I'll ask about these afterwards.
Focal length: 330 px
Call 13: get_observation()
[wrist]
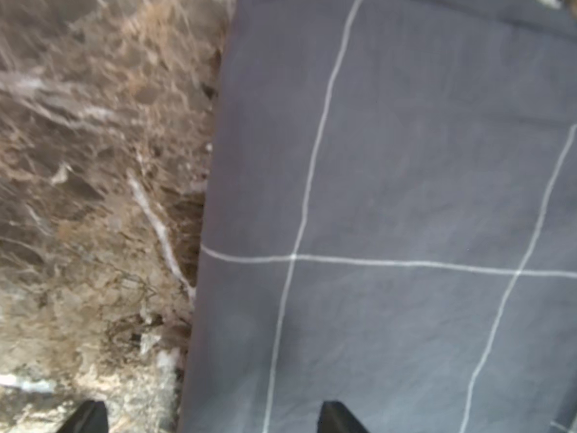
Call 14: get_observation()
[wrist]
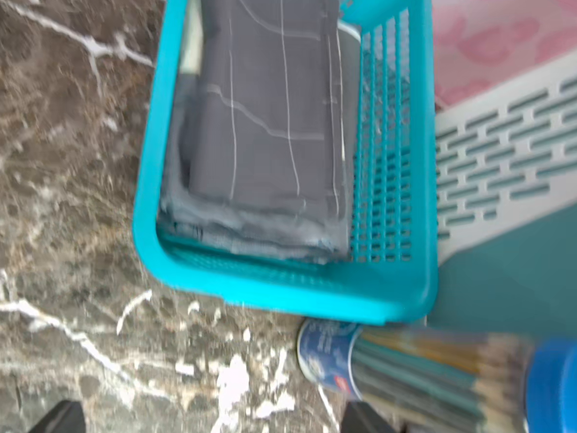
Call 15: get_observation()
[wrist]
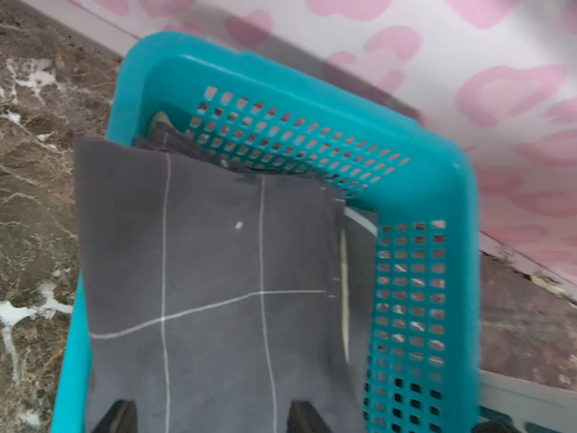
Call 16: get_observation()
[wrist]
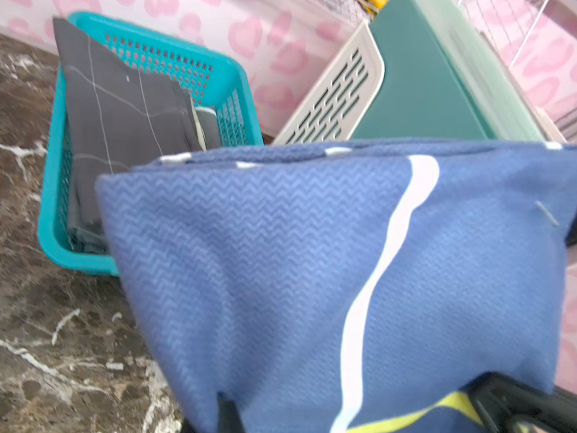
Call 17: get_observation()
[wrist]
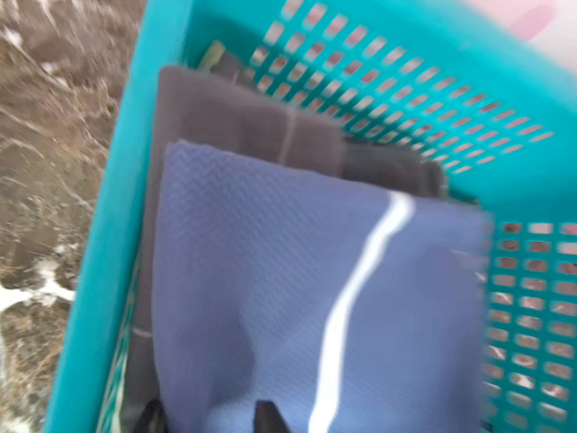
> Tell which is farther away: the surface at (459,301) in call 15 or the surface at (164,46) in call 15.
The surface at (459,301) in call 15
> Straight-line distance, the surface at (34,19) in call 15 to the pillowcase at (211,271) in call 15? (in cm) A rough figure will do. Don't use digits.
Twenty-three centimetres
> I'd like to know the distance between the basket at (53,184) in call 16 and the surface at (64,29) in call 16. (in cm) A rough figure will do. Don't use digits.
Twenty centimetres
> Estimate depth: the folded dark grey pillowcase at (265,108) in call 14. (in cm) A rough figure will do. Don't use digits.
Twenty-eight centimetres
